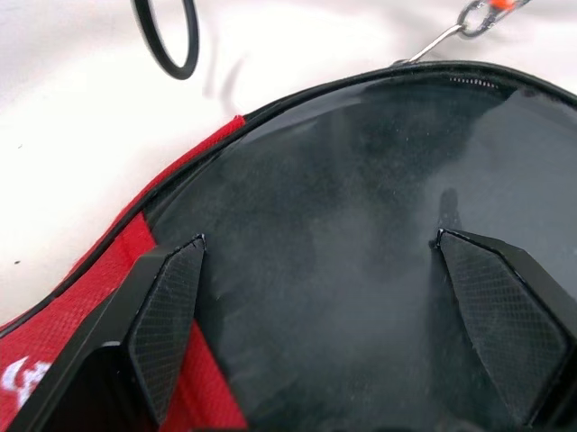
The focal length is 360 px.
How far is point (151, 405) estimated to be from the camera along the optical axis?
0.212 feet

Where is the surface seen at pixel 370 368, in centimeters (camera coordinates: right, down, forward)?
(2.1, 3.8, 8.9)

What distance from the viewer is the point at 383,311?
0.10 metres

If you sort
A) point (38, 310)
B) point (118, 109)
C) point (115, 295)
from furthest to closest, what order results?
point (118, 109) → point (38, 310) → point (115, 295)

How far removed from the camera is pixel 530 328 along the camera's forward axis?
2.56 inches

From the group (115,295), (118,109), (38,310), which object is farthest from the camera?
(118,109)

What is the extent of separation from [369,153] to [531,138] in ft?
0.18

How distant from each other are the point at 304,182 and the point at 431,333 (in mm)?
55

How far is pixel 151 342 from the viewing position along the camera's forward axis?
66mm

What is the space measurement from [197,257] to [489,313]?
0.233 feet

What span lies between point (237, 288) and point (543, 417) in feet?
0.23

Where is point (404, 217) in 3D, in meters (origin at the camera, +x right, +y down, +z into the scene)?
(0.036, 0.000, 0.107)

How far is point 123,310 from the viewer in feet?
0.21

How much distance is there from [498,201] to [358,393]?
0.07m

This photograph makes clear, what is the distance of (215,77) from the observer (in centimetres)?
15.2

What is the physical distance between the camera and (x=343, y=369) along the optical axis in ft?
0.29

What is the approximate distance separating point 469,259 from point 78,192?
0.13m

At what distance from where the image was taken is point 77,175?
129 mm

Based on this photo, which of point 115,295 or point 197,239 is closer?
point 115,295

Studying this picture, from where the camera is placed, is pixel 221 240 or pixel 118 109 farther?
pixel 118 109

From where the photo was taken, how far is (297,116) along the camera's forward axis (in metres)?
0.12

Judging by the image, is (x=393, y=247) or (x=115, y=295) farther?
(x=393, y=247)

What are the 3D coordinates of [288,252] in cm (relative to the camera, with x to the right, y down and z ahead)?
(0.1, 1.0, 10.2)
